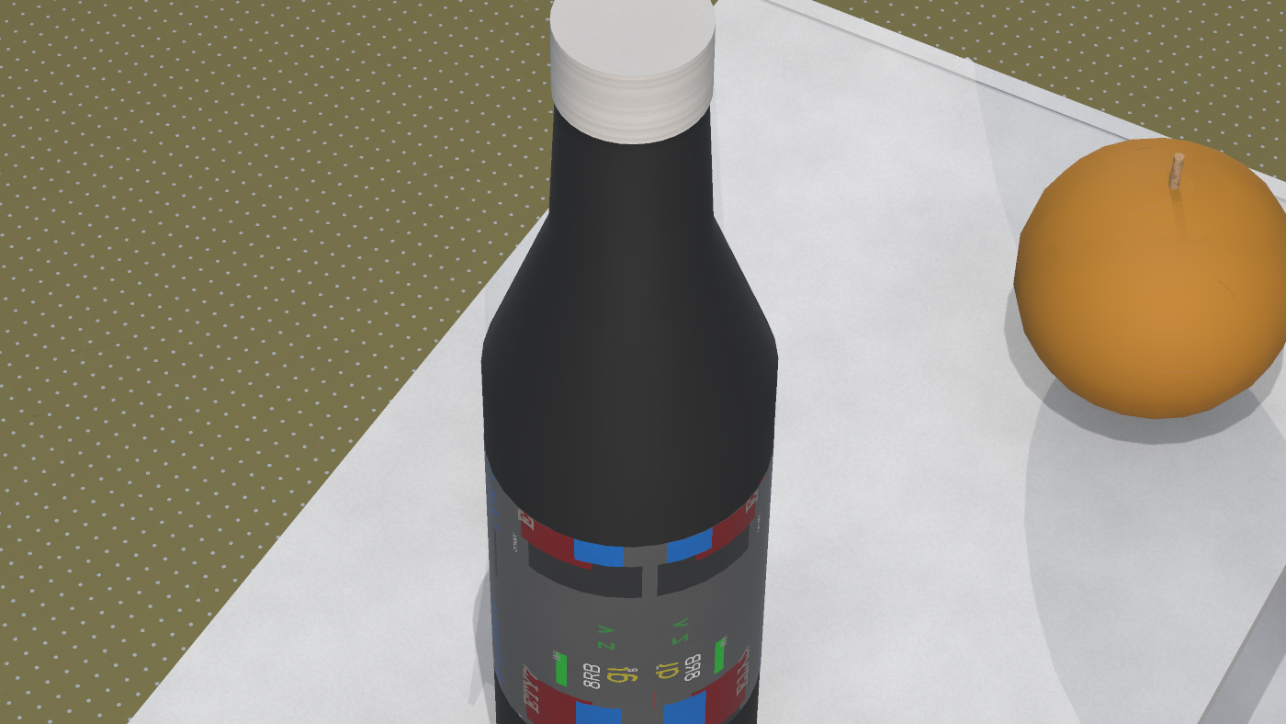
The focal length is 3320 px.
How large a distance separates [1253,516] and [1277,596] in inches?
6.81

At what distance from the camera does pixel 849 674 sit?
2.587ft

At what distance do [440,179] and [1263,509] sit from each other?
6.048ft

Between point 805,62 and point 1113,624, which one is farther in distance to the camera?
point 805,62

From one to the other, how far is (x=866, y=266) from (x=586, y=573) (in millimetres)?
223

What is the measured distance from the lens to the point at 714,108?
915 mm

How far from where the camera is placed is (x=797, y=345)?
2.814ft

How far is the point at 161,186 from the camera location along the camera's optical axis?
8.604ft

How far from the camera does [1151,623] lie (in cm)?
79.9

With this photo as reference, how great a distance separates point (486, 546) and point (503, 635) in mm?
98

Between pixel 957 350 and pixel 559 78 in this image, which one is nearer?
pixel 559 78

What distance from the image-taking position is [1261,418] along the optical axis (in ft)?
2.765

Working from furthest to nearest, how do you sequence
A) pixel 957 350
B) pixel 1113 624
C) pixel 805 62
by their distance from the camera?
pixel 805 62 > pixel 957 350 > pixel 1113 624

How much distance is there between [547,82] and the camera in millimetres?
2705

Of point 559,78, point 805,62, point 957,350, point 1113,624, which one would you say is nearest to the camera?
point 559,78

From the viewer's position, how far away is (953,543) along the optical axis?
0.815m

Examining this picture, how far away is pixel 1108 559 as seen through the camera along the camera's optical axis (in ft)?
2.665

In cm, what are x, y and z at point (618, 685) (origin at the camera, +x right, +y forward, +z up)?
(-0.5, 70.3, -6.9)

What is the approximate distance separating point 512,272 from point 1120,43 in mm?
1931

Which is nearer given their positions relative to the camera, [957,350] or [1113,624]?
[1113,624]

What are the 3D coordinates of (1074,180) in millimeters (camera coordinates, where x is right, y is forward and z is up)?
(106, 817, 45)

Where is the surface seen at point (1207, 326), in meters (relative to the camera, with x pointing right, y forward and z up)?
(0.136, 0.798, 0.008)

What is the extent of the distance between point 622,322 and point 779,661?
7.07 inches
